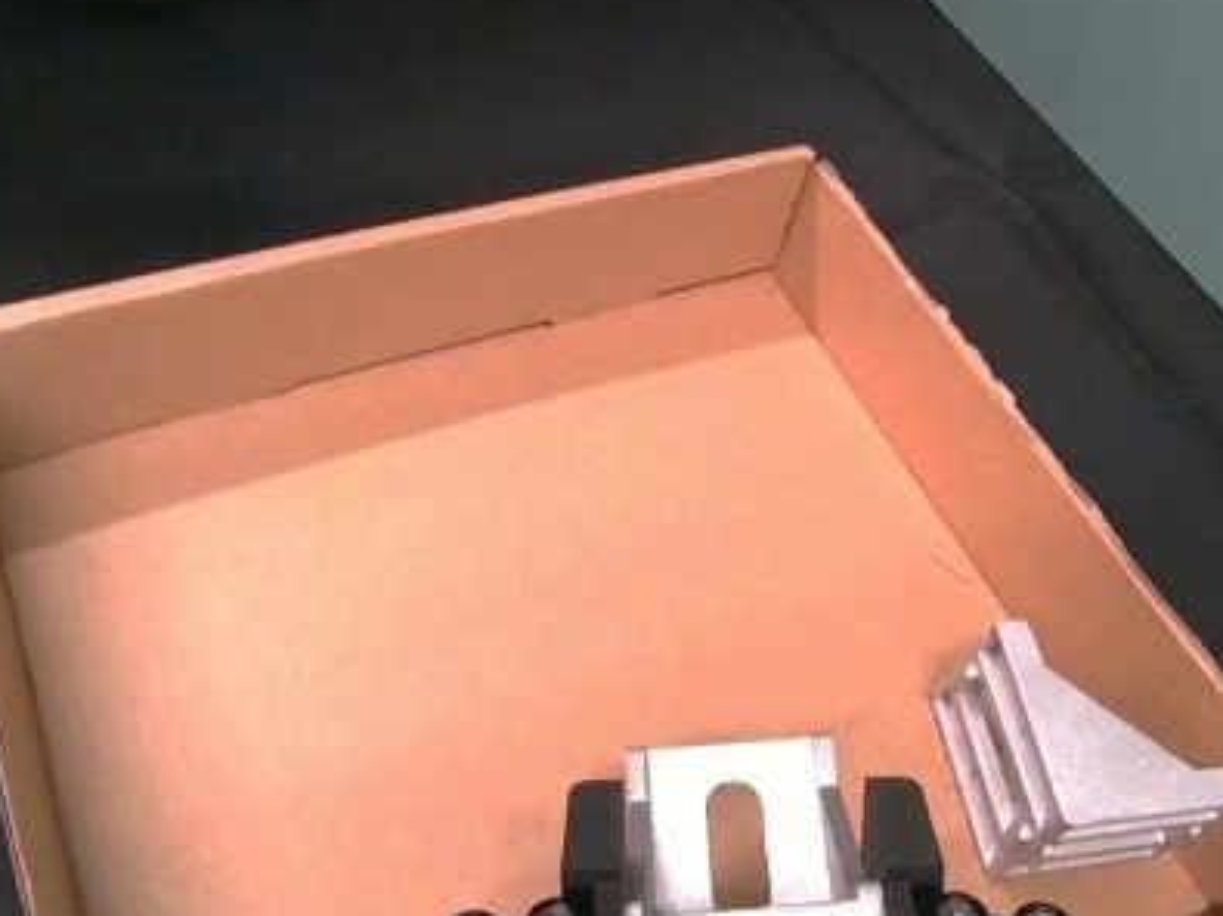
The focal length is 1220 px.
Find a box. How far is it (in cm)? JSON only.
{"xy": [351, 536], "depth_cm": 25.4}
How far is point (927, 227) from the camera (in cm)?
35.4
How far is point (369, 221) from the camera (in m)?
0.312
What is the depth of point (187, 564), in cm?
24.3
